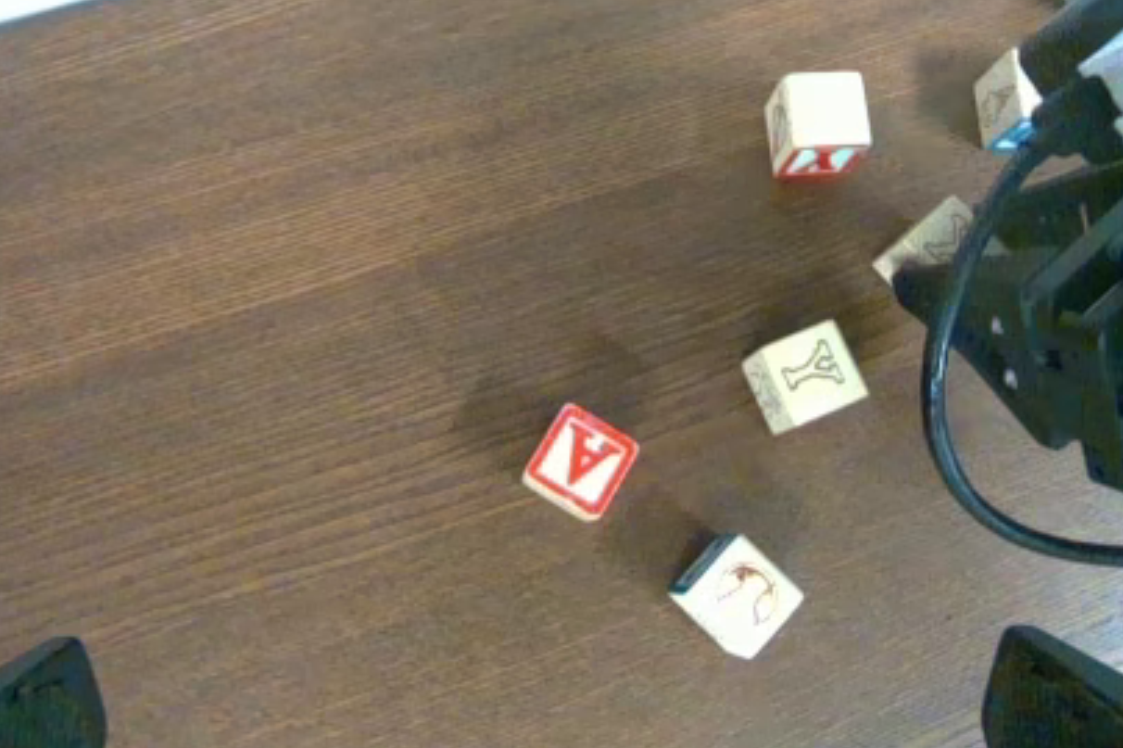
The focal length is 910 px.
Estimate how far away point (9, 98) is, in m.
0.36
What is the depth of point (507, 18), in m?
0.38
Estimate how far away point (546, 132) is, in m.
0.37
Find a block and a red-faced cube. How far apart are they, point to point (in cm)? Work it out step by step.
Block: at (735, 593), depth ≈ 30.4 cm
Red-faced cube: at (815, 112), depth ≈ 34.6 cm
Difference across the image ≈ 17.8 cm
Depth difference = 34.6 − 30.4 = 4.2 cm
Total distance = √(difference across the image² + depth difference²) = √(17.8² + 4.2²) = 18.3 cm
